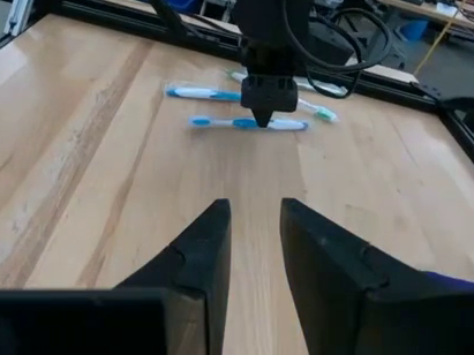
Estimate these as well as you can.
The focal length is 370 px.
Along the gripper's forward direction, how far do the fingertips have left to the toothbrush at x=245, y=123 in centimetres?
About 38.1cm.
